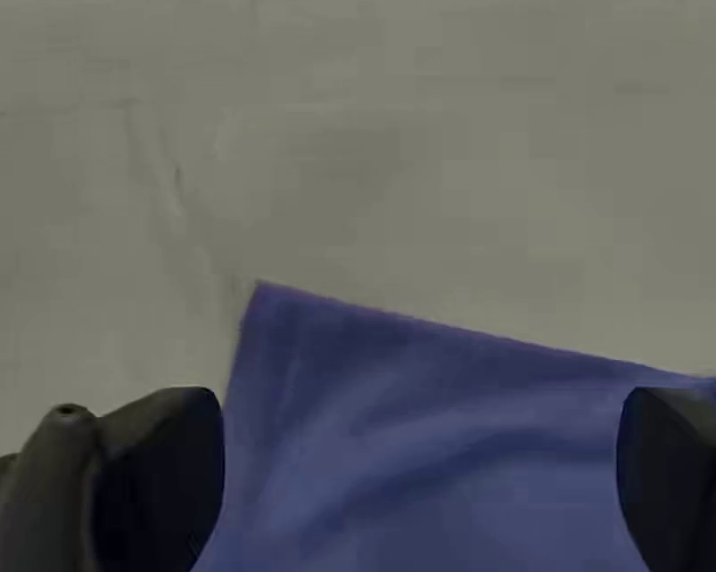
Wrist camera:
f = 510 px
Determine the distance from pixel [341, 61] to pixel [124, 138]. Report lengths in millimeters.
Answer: 117
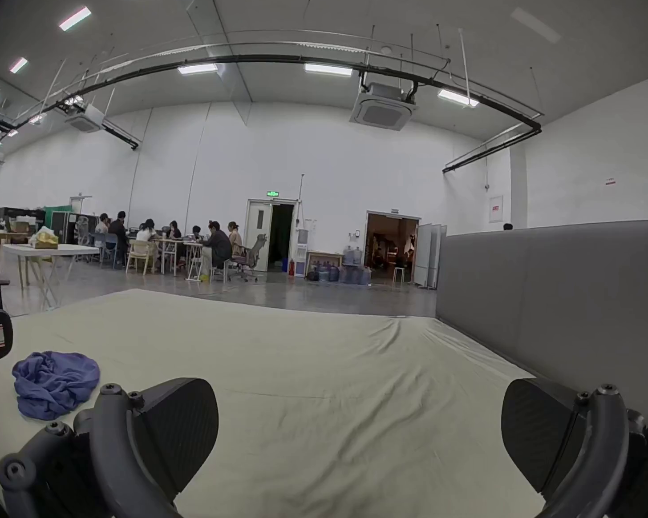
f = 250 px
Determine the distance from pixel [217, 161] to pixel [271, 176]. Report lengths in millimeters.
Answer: 1824
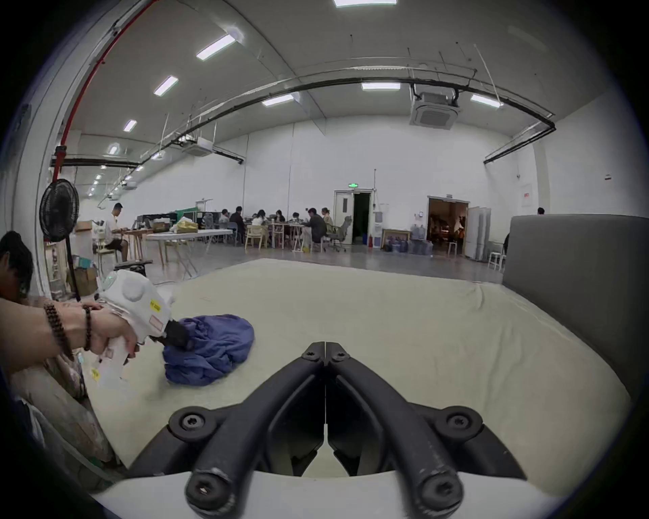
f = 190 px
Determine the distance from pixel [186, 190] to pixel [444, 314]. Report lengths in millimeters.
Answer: 12835
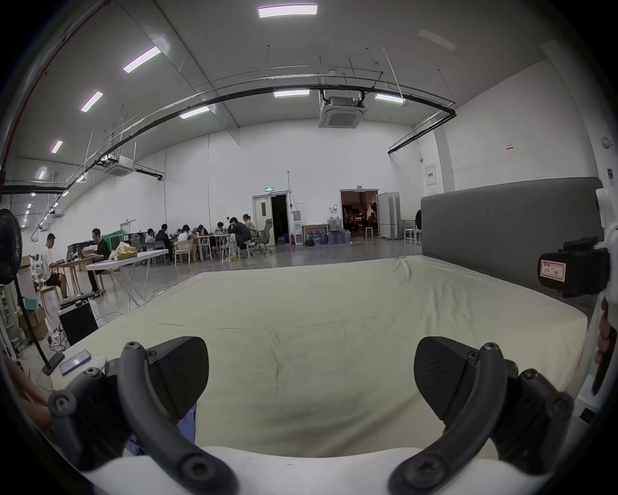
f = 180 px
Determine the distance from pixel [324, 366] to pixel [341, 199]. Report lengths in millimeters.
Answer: 7230
